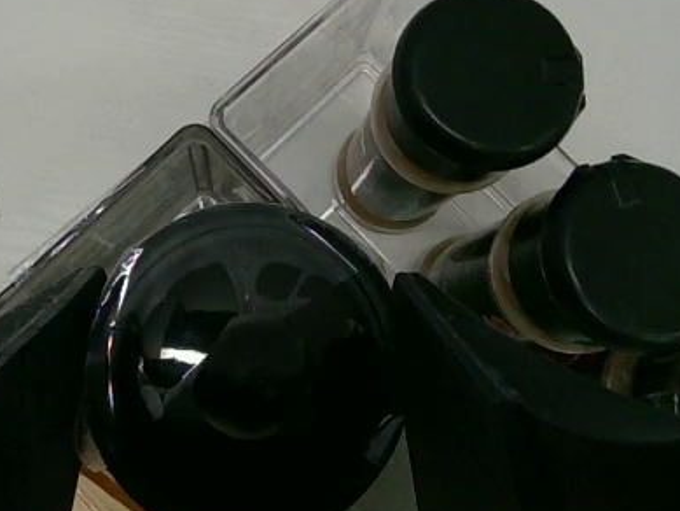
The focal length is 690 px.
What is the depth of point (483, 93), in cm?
14.0
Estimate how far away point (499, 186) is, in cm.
24.9
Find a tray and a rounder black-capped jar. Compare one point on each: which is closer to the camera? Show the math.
Tray: pixel (249, 102), depth ≈ 18.7 cm
Rounder black-capped jar: pixel (240, 364), depth ≈ 11.4 cm
Compare the depths: 11.4 < 18.7
Closer: rounder black-capped jar
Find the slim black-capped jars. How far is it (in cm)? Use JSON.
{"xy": [485, 84], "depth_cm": 14.0}
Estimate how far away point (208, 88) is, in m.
0.252
